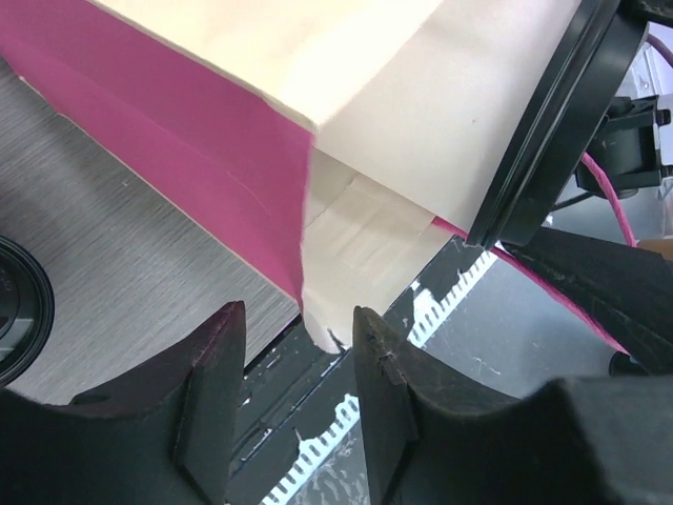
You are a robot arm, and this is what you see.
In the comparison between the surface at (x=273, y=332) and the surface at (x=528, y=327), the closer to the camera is the surface at (x=273, y=332).
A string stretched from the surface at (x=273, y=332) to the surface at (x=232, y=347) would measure 11.0 inches.
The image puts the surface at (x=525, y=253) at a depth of 6.7 inches.
